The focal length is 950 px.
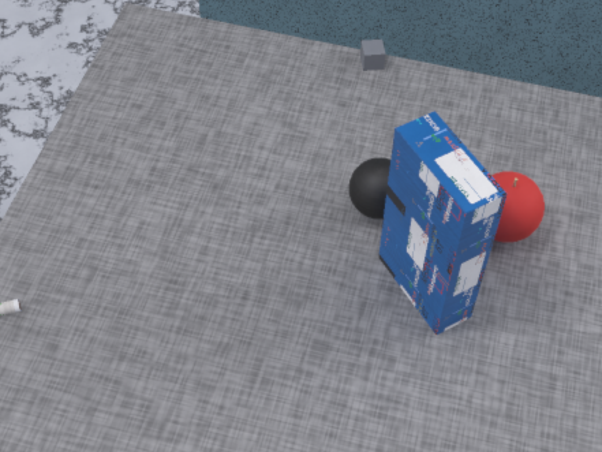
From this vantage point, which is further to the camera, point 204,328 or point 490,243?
point 204,328

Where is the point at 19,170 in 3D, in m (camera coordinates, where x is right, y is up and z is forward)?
(-0.543, 0.108, 1.866)

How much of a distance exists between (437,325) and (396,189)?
0.415ft

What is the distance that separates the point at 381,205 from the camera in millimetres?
850

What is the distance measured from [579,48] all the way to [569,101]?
28.7 cm

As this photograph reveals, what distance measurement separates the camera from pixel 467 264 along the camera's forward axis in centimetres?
73.9

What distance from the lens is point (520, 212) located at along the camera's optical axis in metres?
0.829

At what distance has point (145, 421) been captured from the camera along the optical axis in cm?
76.7

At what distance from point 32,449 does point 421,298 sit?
33.8 centimetres

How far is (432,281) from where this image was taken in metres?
0.776

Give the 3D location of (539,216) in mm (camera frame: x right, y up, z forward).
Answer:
(212, 9, 840)

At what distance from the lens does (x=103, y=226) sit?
88.2cm

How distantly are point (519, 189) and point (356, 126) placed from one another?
0.195m

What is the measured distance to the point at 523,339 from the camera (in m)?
0.813

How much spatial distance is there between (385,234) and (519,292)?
0.133 meters

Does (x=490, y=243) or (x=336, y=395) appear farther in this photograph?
(x=336, y=395)

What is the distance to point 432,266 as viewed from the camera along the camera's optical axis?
76.4cm

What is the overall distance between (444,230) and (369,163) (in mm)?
162

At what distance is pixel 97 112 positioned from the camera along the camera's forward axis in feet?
3.166

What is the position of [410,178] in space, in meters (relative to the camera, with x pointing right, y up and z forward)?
(0.084, 0.037, 0.733)
